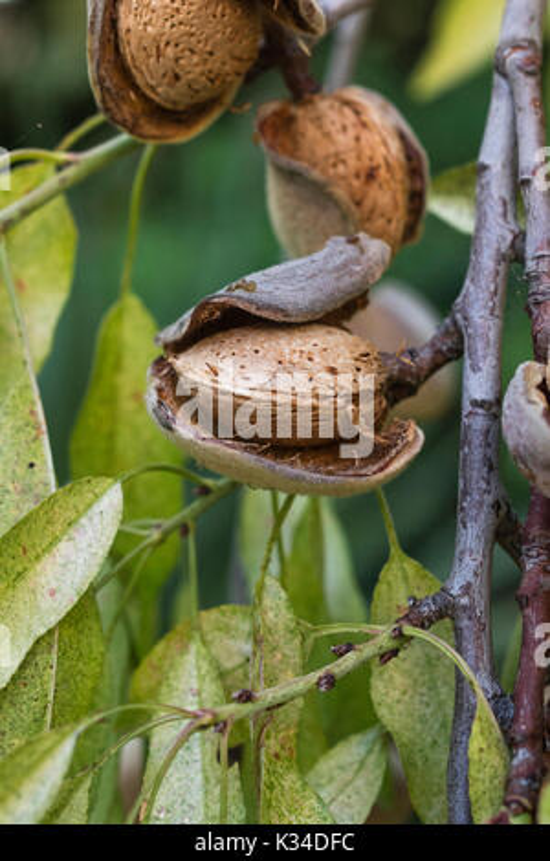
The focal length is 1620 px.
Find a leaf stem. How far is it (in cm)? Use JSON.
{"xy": [136, 217], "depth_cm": 29.4}
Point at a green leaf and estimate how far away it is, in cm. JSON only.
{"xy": [131, 442], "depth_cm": 28.9}
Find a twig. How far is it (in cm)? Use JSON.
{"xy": [481, 427], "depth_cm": 23.2}
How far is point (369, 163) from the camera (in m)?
0.267
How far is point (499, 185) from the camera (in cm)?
25.4
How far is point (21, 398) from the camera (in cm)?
25.5
